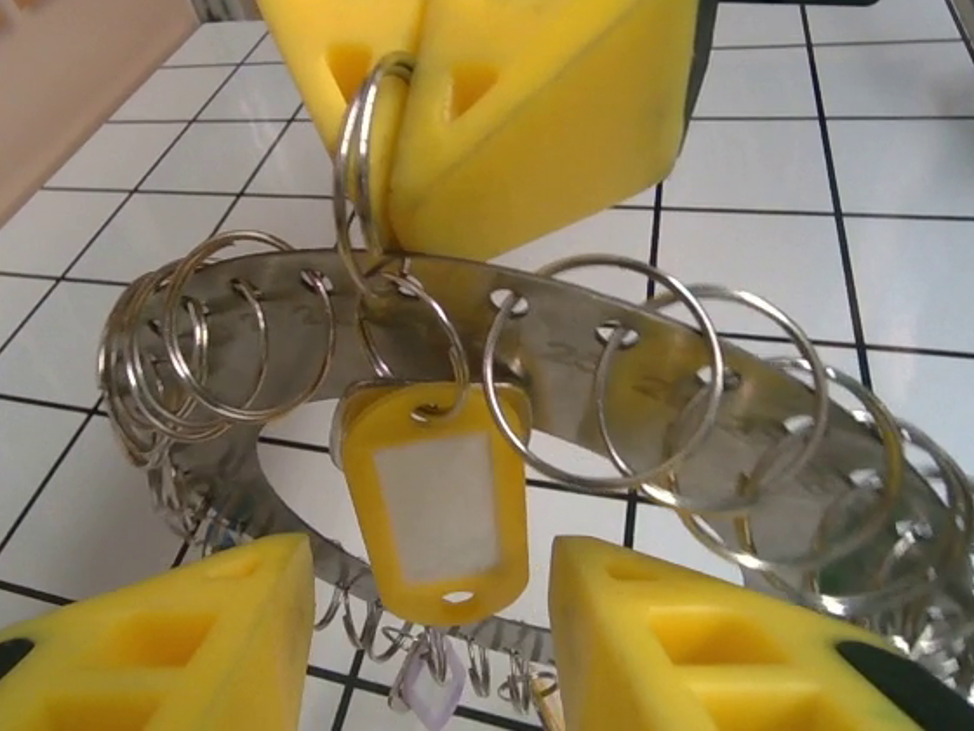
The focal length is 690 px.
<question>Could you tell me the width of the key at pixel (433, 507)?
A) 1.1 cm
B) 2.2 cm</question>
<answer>B)</answer>
